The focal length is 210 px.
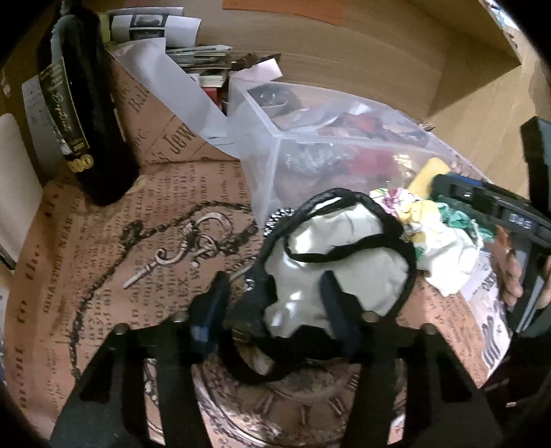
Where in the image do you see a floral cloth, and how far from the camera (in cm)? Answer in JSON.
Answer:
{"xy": [430, 234], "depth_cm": 13.5}

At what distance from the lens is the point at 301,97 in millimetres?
251

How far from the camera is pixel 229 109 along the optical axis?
8.86 inches

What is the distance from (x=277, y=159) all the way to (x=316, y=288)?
0.078 meters

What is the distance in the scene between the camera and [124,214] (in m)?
0.156

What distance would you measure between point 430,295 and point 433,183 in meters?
0.104

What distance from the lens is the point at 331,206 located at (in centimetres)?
14.3

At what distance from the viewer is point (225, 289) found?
9.9 centimetres

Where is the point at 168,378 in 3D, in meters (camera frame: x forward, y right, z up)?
(0.045, -0.033, -0.047)

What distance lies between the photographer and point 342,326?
0.078 metres

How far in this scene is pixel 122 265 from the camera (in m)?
0.121

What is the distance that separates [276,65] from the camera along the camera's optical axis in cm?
24.7

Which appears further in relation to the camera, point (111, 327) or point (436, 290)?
point (436, 290)

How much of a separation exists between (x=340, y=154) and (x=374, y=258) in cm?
7.2

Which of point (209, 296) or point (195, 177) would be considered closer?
point (209, 296)

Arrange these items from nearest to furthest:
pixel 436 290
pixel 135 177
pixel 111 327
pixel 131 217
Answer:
pixel 111 327 → pixel 436 290 → pixel 131 217 → pixel 135 177

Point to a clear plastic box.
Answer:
[276,151]

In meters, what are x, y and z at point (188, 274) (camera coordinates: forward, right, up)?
(0.128, -0.057, -0.034)

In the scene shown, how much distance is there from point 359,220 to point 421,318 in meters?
0.091

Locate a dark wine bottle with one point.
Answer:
(86, 114)
